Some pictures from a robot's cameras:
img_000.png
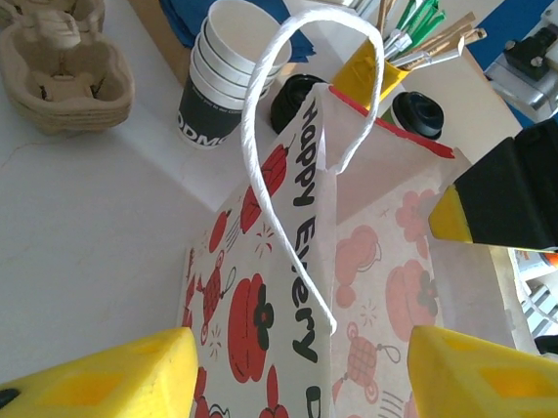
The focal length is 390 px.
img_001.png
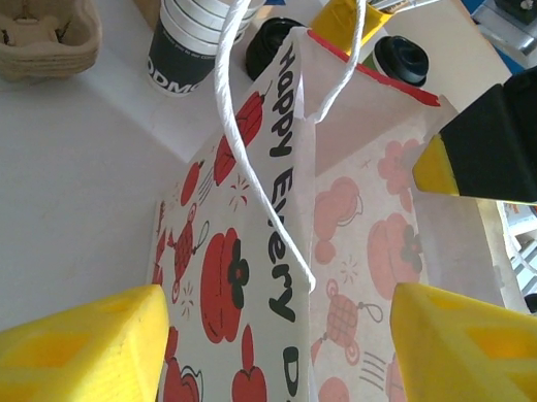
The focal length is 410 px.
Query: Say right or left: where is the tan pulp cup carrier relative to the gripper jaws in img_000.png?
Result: left
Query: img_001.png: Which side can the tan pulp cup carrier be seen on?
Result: left
